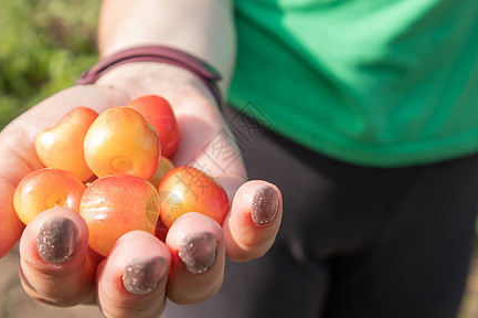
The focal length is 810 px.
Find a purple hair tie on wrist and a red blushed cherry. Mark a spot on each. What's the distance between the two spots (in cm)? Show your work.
Purple hair tie on wrist: pixel (156, 56), depth: about 32.6 cm
Red blushed cherry: pixel (118, 209), depth: about 26.6 cm
Gap across the image: about 5.9 cm
Depth gap = 32.6 - 26.6 = 6.0 cm
Straight-line distance = sqrt(gap across the image^2 + depth gap^2) = sqrt(5.9^2 + 6.0^2) = 8.4 cm
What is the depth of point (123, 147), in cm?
28.5
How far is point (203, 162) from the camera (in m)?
0.296
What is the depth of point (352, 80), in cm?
33.9
